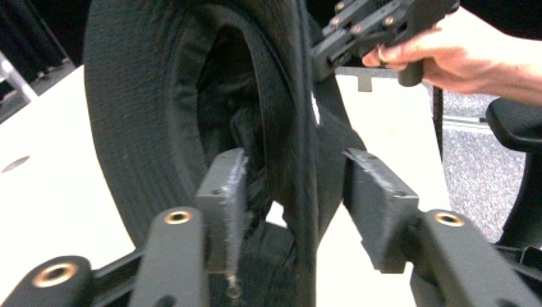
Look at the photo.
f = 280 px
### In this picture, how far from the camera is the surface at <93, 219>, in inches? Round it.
11 in

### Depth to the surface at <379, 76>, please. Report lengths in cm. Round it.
43 cm

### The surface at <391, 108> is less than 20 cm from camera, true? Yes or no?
No

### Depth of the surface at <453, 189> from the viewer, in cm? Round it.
116 cm

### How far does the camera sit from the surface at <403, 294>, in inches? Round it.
9 in

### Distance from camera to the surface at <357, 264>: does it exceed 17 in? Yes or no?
No

